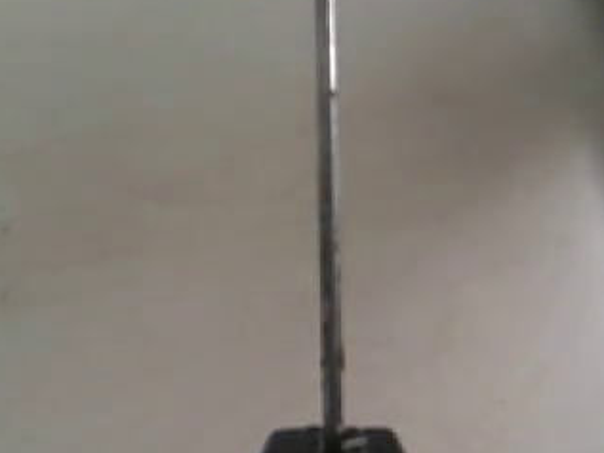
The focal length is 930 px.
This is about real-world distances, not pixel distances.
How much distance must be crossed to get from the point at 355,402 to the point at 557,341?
67mm

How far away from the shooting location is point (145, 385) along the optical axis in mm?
236

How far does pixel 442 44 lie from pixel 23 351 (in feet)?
0.501

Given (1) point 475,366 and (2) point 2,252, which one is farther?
(1) point 475,366

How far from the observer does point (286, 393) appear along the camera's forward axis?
9.70 inches

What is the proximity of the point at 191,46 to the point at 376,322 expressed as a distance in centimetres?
9.3

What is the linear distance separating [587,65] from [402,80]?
67 millimetres

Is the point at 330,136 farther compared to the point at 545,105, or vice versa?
the point at 545,105

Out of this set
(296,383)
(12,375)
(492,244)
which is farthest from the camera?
(492,244)

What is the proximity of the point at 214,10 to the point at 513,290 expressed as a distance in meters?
0.119

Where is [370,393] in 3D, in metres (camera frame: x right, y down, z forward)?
(0.019, 0.045, 0.254)

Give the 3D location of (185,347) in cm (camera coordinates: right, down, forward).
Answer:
(-3.0, 3.1, 24.1)

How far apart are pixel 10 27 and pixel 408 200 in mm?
118

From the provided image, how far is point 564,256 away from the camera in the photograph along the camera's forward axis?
284mm

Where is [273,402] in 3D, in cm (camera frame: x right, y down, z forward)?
(-0.7, 4.6, 24.5)

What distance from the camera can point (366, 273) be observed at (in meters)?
0.262

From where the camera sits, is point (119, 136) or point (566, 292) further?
point (566, 292)

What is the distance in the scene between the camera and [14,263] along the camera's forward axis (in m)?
0.233

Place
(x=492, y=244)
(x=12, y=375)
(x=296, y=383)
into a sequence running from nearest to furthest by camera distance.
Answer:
(x=12, y=375) → (x=296, y=383) → (x=492, y=244)

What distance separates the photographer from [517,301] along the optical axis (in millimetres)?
275

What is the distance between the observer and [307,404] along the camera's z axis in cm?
24.8

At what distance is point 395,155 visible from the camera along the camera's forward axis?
0.900 feet

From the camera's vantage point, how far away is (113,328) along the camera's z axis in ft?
0.777
